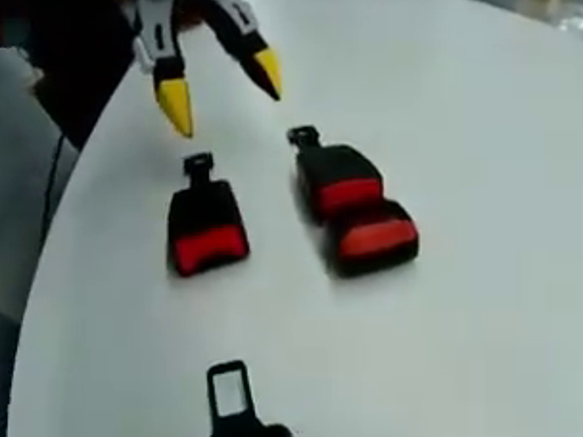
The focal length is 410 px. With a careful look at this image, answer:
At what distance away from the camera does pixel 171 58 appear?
12.25 inches

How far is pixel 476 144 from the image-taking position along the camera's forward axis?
1.214 feet

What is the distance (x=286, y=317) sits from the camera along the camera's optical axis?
0.232 m

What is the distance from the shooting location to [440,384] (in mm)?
184

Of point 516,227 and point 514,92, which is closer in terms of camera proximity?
point 516,227

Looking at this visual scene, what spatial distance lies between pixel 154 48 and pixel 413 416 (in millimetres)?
325

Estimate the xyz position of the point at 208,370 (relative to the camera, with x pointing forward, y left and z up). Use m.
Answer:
(0.194, 0.045, -0.075)

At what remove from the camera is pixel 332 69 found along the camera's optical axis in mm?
571

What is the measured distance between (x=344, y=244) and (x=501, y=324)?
10.5cm

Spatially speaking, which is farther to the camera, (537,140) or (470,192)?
(537,140)

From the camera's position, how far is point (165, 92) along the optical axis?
309mm

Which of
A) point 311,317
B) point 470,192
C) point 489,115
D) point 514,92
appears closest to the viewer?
point 311,317

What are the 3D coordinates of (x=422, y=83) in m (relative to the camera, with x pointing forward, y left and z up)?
(0.510, -0.169, 0.187)

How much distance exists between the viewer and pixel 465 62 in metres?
0.592

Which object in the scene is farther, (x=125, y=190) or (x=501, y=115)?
(x=501, y=115)

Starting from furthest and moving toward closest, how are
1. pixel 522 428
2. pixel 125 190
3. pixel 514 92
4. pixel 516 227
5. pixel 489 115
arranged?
pixel 514 92 → pixel 489 115 → pixel 125 190 → pixel 516 227 → pixel 522 428

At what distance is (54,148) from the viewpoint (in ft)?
1.427

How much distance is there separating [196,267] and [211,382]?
0.090m

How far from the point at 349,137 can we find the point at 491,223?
170 mm

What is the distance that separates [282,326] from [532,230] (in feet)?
0.641

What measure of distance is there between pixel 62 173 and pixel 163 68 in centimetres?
21.3

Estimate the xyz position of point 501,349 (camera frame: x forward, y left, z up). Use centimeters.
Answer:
(19.4, -11.4, -7.2)

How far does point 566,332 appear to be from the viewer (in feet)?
0.637
